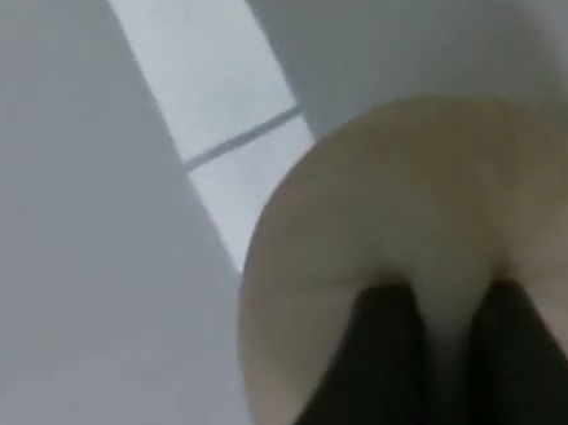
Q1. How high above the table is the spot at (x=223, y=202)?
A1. about 0.0 centimeters

